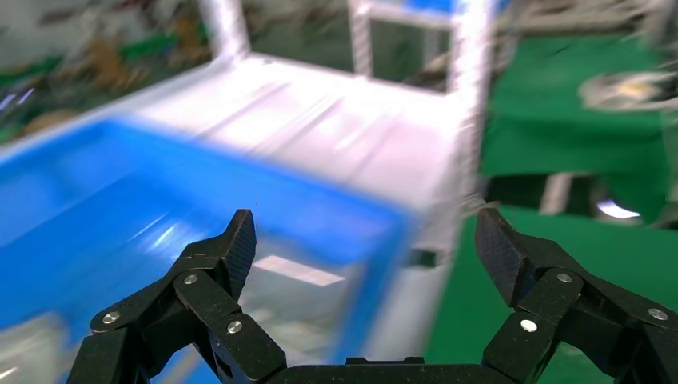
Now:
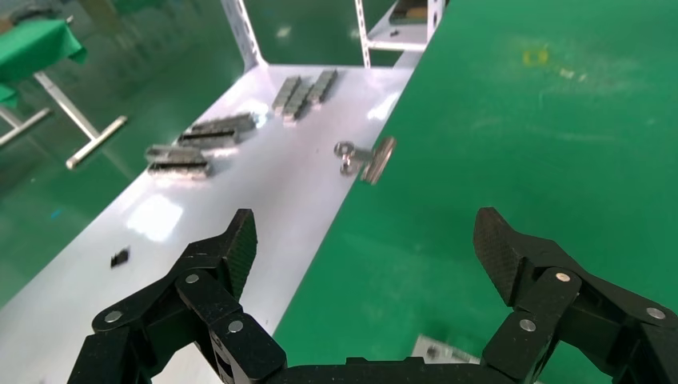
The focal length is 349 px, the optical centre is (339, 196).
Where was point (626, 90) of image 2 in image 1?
out of view
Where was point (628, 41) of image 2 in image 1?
hidden
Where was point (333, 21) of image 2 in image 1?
hidden
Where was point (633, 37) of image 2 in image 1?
hidden
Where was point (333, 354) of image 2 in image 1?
out of view
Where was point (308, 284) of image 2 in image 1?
out of view
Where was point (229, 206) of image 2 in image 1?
out of view
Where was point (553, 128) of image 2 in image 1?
out of view
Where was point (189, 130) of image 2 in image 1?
hidden
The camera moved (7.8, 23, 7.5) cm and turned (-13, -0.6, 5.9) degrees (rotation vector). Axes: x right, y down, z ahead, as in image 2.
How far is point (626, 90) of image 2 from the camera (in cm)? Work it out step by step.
Same point in image 1: out of view, so can't triangulate
Depth ~ 39.1 cm
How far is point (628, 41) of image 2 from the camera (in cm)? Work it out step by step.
Same point in image 1: hidden, so can't triangulate
Depth ~ 45.3 cm
